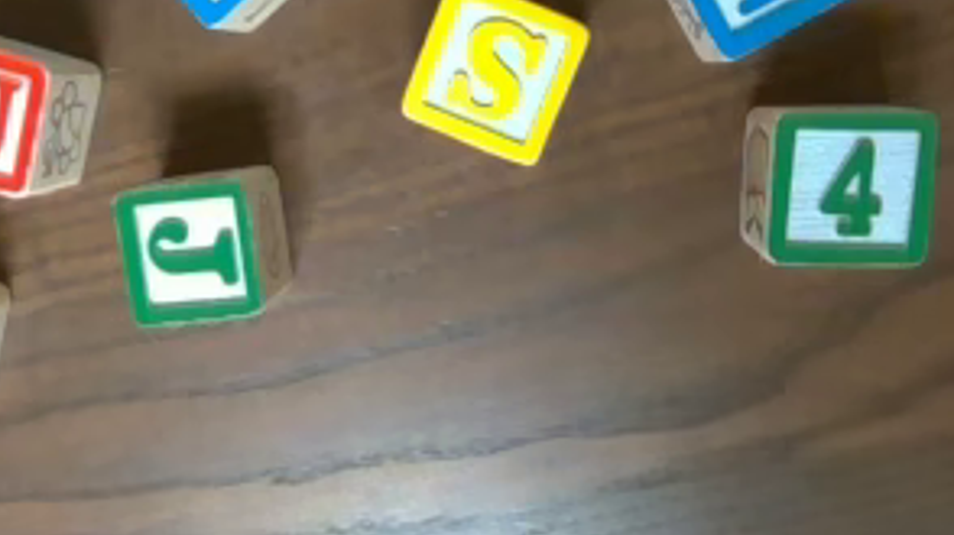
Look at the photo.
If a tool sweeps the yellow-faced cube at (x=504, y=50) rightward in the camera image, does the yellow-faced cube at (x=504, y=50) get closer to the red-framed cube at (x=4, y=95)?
No.
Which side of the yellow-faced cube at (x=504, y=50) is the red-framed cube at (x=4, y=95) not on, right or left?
Right.
